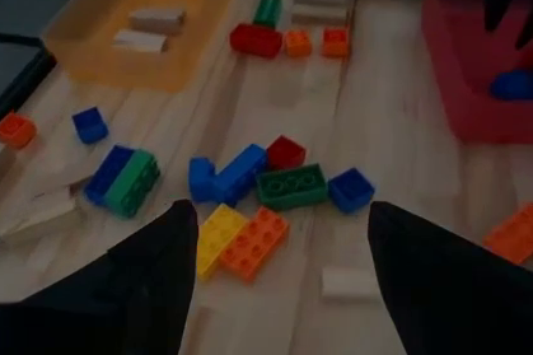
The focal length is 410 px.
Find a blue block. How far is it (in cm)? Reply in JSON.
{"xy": [351, 188], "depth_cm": 38.6}
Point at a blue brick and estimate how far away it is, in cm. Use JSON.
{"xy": [88, 121], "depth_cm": 46.3}
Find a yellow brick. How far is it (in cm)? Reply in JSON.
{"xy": [220, 227], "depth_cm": 37.2}
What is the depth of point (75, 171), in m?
0.432
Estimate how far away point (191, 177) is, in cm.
39.5
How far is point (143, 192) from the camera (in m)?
0.412
